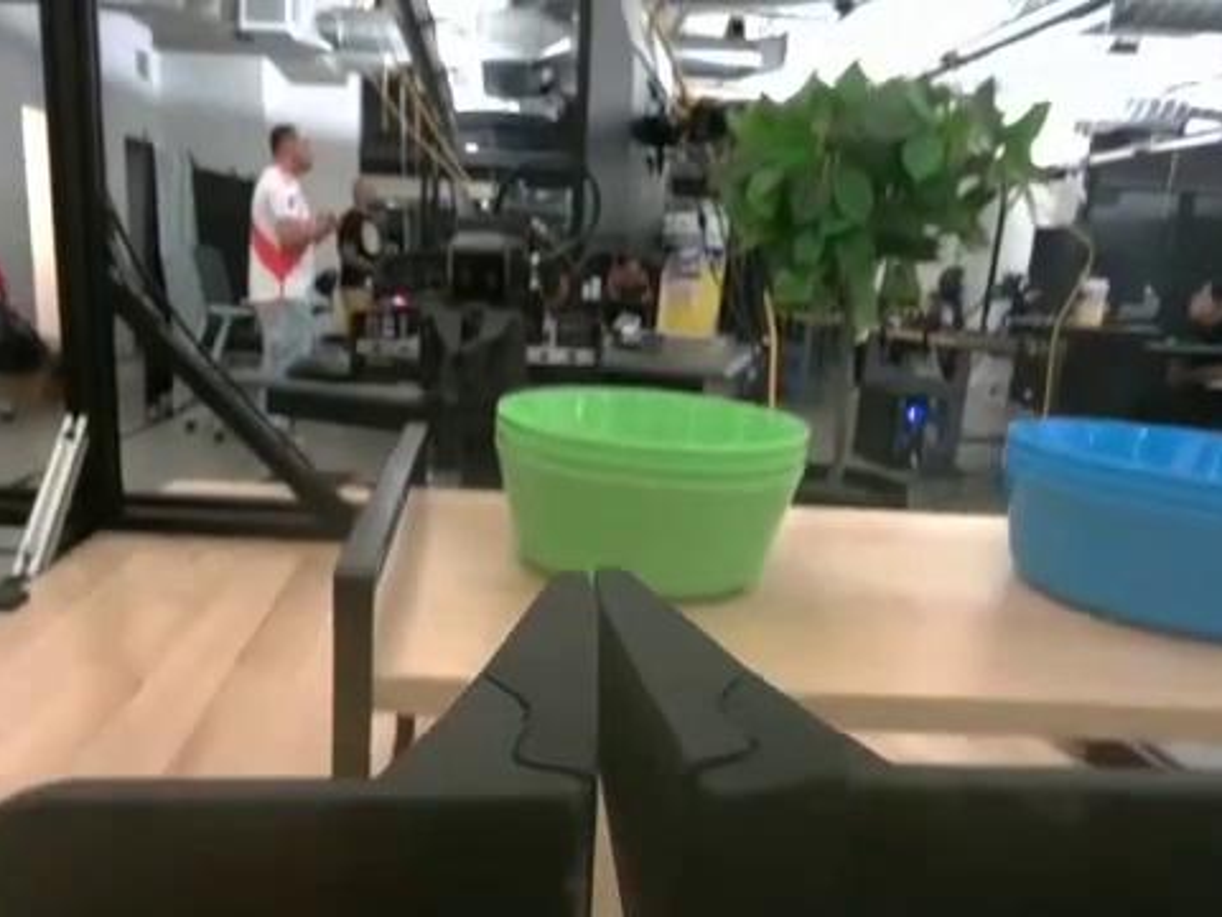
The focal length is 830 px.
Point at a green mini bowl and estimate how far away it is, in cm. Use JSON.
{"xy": [675, 531], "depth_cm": 27.7}
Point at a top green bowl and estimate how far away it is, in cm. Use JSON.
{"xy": [658, 424], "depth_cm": 37.6}
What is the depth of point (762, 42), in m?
4.843
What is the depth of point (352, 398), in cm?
119.3
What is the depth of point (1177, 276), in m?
4.205
